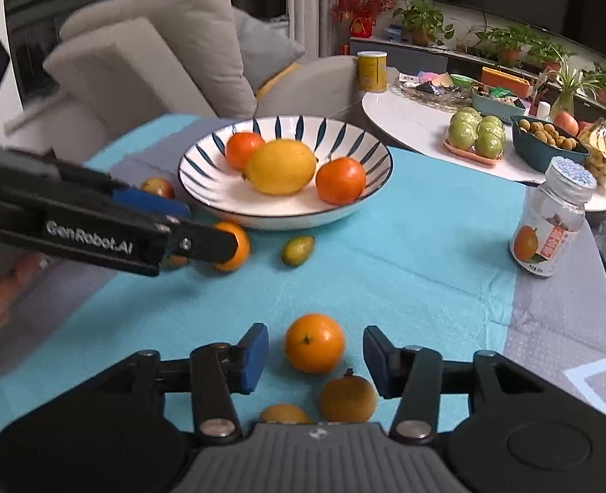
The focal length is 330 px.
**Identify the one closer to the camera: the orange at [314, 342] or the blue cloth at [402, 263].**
The closer one is the orange.

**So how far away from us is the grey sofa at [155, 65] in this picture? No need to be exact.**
19in.

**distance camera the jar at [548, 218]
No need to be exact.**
The depth is 7in.

